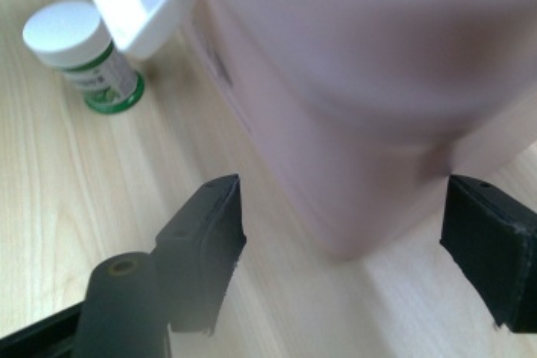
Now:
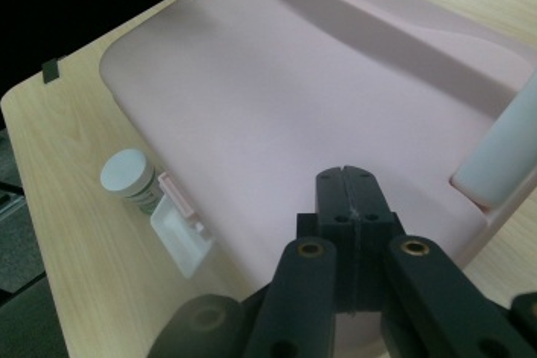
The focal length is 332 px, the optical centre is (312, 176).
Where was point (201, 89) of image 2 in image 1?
out of view
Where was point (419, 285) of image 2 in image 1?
on the gripper
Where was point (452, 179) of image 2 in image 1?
out of view
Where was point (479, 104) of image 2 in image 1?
out of view
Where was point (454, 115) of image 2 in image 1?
out of view
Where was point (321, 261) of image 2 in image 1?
on the gripper
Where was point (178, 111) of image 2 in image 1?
out of view
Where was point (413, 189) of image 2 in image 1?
out of view
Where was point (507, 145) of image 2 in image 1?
out of view
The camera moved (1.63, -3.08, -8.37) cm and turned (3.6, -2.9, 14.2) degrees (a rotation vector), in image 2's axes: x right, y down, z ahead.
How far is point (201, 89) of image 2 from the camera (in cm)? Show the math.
In image 1: out of view, so can't triangulate
Depth ~ 15.2 cm
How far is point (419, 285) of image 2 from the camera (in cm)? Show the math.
In image 1: it moves with the camera, so can't triangulate
Depth ~ 5.7 cm
